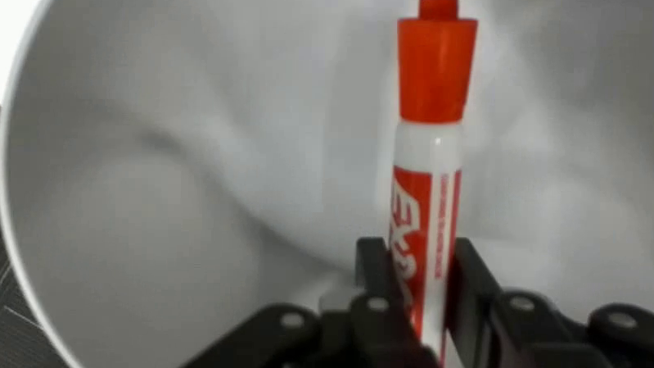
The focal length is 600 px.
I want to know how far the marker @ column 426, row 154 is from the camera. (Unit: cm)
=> Approx. 14 cm.
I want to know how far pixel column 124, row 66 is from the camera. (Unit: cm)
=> Approx. 15 cm.
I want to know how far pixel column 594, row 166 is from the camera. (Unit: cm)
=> Approx. 18 cm.
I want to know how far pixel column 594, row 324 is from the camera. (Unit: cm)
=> Approx. 12 cm.
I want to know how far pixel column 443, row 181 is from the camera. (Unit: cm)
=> Approx. 14 cm.
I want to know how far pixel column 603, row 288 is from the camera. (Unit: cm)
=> Approx. 17 cm.
